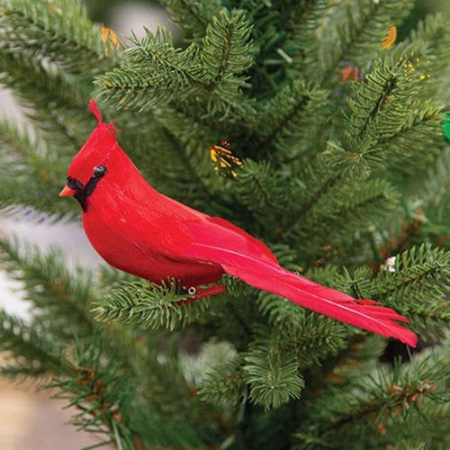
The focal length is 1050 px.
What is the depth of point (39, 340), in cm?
64.5
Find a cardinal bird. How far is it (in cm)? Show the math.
Pixel: (192, 240)
Edges: (67, 178), (413, 346)
Span in pixels = √((413 - 67)² + (346 - 178)²) = 385 px
Physical span ≈ 18.2 cm
Distance = focal length × physical span / span in pixels = 1050 × 18.2 / 385 = 49.6 cm
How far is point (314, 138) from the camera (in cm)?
58.2
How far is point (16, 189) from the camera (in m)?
0.620
